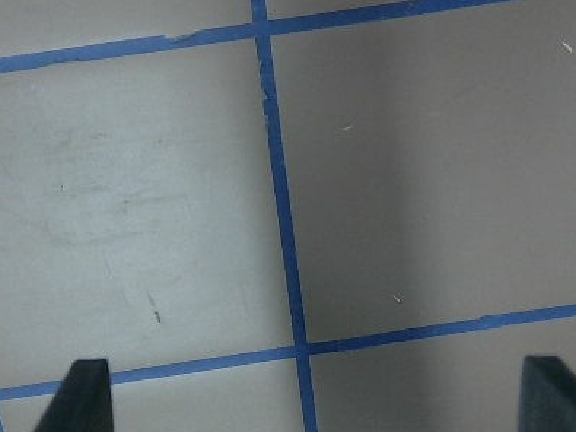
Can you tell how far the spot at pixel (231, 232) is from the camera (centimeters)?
48 cm
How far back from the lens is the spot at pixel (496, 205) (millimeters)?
493 mm
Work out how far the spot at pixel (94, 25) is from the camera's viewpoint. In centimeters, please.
43 cm
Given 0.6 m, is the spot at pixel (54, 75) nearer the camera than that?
yes
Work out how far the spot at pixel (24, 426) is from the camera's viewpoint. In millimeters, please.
512 mm
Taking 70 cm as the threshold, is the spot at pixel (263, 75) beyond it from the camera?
no
